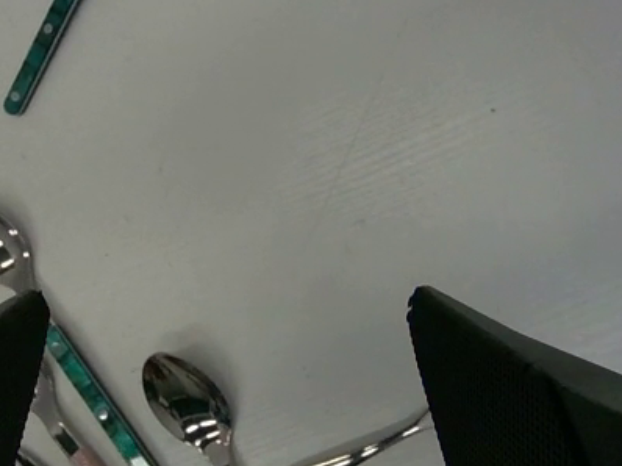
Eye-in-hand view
**Question:** need to line the fingers up with the teal-handled fork at column 39, row 57, which way, left or right?
**Answer:** left

**Question:** Along the gripper's axis, how far is the teal-handled fork at column 39, row 57 ahead of the jaws in mm?
**Answer:** 227mm

